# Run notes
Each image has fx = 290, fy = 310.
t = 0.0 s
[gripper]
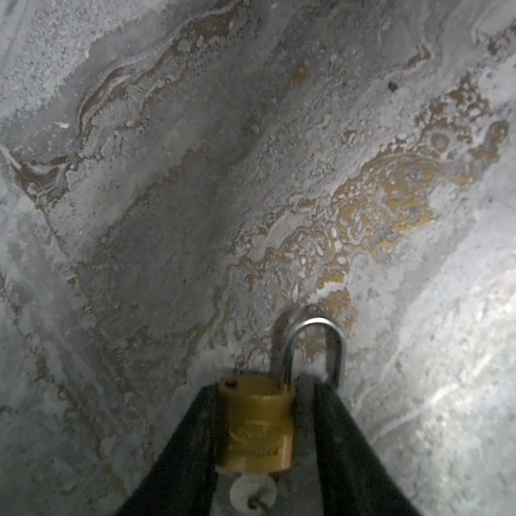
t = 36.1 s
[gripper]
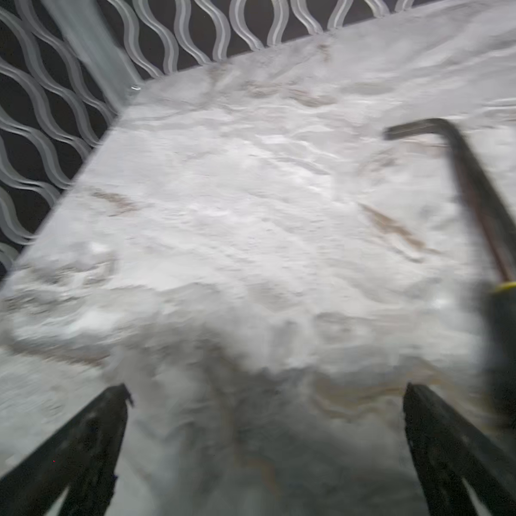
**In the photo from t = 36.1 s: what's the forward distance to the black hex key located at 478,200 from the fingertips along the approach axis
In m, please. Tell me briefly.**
0.081 meters along the approach axis.

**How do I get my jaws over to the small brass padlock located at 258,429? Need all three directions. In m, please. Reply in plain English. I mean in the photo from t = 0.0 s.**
0.002 meters left, 0.002 meters down and 0.006 meters back, relative to the hand.

